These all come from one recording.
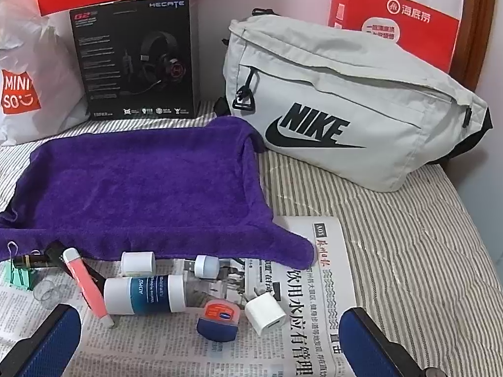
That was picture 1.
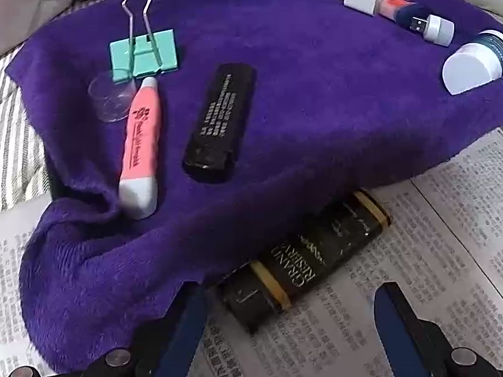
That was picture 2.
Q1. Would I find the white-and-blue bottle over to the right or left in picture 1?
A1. left

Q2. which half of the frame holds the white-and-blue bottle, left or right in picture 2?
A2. right

